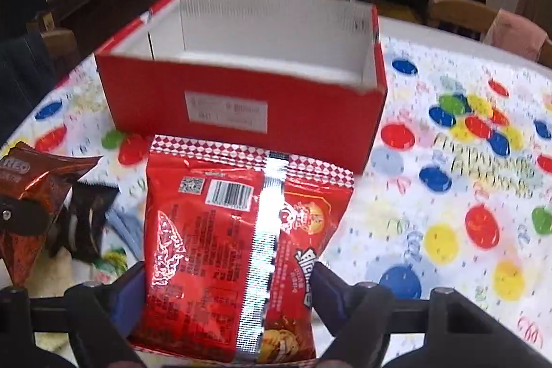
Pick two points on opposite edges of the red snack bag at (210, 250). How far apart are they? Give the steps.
Real span: about 6.7 cm
Edges: (144, 241), (312, 265)
Span in the image = sqrt((312 - 144)^2 + (265 - 241)^2) = 170 px
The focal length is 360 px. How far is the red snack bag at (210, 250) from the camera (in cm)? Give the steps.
Depth = focal length * real span / span in the image = 360 * 6.7 / 170 = 14.2 cm
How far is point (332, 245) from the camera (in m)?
0.296
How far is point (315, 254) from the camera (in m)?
0.135
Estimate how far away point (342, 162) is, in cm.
33.6
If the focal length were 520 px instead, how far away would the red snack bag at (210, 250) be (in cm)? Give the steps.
Depth = focal length * real span / span in the image = 520 * 6.7 / 170 = 20.5 cm
